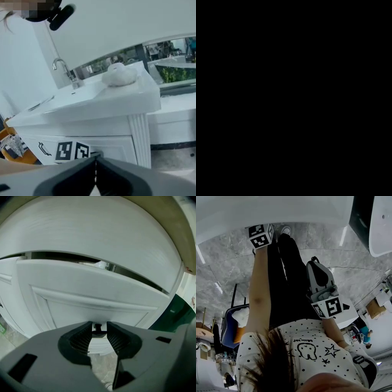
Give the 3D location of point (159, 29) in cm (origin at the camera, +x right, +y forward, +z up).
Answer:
(45.2, 57.7, 51.3)

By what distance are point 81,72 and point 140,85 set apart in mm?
1097

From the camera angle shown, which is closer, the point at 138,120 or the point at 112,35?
the point at 138,120

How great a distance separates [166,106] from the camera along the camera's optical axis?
695 mm

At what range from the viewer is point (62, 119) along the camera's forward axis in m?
0.291

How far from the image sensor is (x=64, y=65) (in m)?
0.688

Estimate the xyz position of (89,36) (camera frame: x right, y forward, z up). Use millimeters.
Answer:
(-75, 783, 542)

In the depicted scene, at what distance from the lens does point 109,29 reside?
0.705 metres

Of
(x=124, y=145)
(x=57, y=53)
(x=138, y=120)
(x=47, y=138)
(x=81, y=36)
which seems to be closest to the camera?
(x=138, y=120)

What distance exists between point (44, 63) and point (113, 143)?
36.64 inches

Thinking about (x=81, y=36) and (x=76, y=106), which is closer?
(x=76, y=106)

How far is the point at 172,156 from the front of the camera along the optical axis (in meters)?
0.667

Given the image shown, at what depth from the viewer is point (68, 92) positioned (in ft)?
2.604

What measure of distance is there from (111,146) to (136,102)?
8.19 inches

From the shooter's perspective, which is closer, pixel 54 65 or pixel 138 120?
pixel 138 120

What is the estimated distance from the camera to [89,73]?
1.461 m

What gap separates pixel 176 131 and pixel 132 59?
42.28 inches

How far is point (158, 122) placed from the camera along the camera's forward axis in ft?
2.243

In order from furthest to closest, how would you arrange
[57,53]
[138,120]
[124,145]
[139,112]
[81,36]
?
[57,53]
[81,36]
[124,145]
[138,120]
[139,112]

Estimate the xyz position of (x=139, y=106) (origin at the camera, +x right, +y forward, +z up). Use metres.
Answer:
(0.084, 0.187, -0.017)

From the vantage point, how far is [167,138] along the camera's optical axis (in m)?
0.707

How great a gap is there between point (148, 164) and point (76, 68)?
96.8 centimetres

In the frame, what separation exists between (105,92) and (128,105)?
7.65 inches
